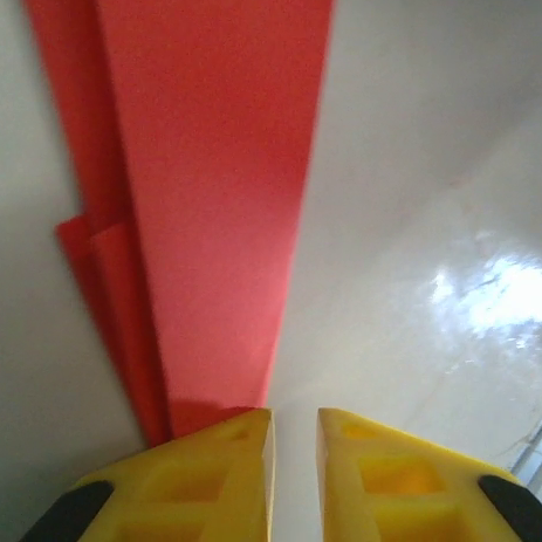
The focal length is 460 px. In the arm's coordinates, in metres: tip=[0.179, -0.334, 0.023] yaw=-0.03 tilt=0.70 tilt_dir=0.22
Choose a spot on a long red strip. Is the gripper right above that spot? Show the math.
Long red strip: pixel (218, 191)
Going straight down, the gripper lands at: (272, 414)
Error right in the image ≈ -0.012 m
Error up in the image ≈ 0.050 m
Image right, in the arm's axes = (cos(yaw), sin(yaw)) = (cos(-0.03), sin(-0.03)) = (1.000, -0.030)
Image up, in the arm's axes = (-sin(yaw), cos(yaw)) = (0.030, 1.000)
Move = error right · image right + error up · image up = -0.012 · (1.000, -0.030) + 0.050 · (0.030, 1.000) = (-0.011, 0.050) m
Target = tip + move = (0.179, -0.334) + (-0.011, 0.050) = (0.168, -0.284) m
Distance to move = √((-0.011)² + 0.050²) = 0.051 m
Lined up (within 0.02 m)? 0.051 ≥ 0.02, so no
